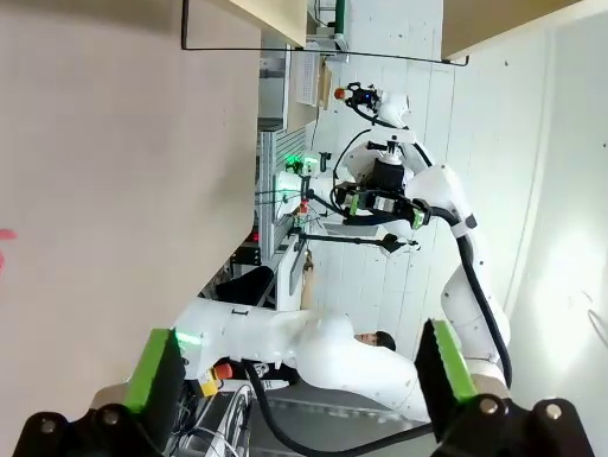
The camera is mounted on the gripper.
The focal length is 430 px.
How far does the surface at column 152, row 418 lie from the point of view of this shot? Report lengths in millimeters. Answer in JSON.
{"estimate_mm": 95}
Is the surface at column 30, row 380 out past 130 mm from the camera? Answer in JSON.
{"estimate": true}
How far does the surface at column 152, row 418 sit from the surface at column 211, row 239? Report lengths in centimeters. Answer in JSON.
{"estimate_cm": 70.2}
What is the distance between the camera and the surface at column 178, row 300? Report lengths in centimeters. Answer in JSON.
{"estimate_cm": 62.8}
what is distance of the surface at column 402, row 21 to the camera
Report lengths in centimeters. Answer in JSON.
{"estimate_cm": 300.7}
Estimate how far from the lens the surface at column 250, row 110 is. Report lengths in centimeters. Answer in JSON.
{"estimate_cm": 99.8}
